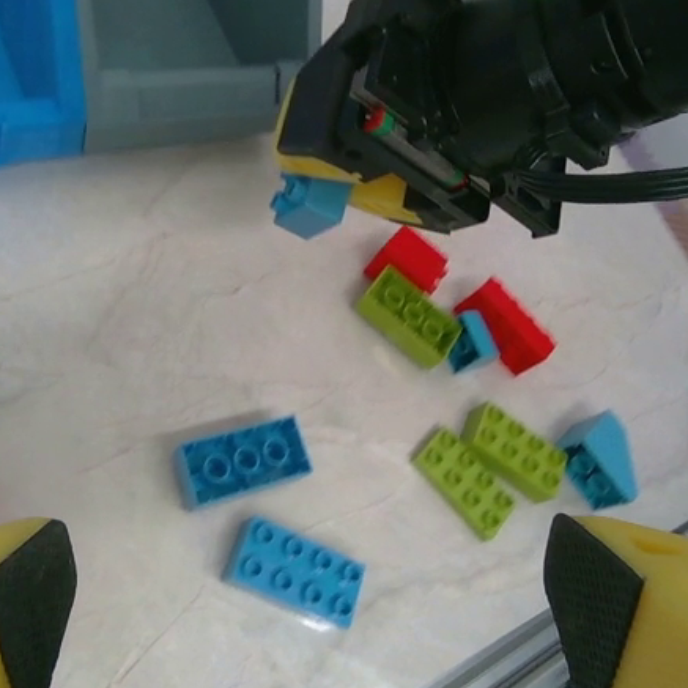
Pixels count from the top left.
**Question:** Which way, left or right, should you tell someone standing in front of the camera and facing it to turn so the green lego @ (x=507, y=447) is straight ahead?
**Answer:** left

**Question:** To decrease the gap between the green brick @ (x=395, y=307) and the blue brick @ (x=279, y=565) by moving only the green brick @ (x=395, y=307), do I sweep it right or left in the image?
**Answer:** left

**Question:** The gripper is over the blue brick @ (x=279, y=565) and must go to the green brick @ (x=395, y=307). Which way across the image should it move, right or left?
**Answer:** right

**Question:** After the wrist spins the camera 360 degrees about its viewing axis, where does the green lego @ (x=507, y=447) appear, right or left?
**Answer:** right

